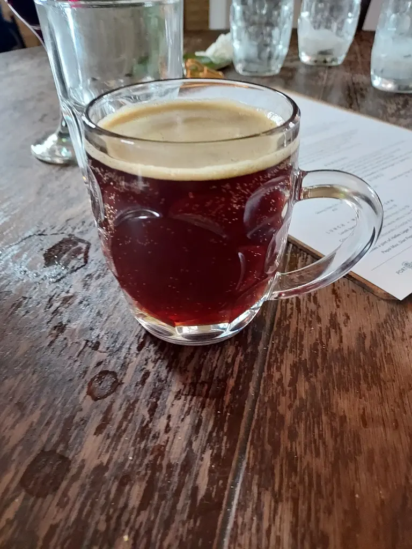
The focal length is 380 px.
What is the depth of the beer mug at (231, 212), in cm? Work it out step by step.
Edge pixels: (92, 210), (382, 210)
True span ≈ 15.3 cm
Span in the image = 382 − 92 = 290 px
Distance from the camera = focal length × true span ÷ span in the image = 380 × 15.3 ÷ 290 = 20.0 cm
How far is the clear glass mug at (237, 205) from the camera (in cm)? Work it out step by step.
Edge pixels: (91, 206), (382, 206)
True span ≈ 15.4 cm
Span in the image = 382 − 91 = 291 px
Distance from the camera = focal length × true span ÷ span in the image = 380 × 15.4 ÷ 291 = 20.1 cm
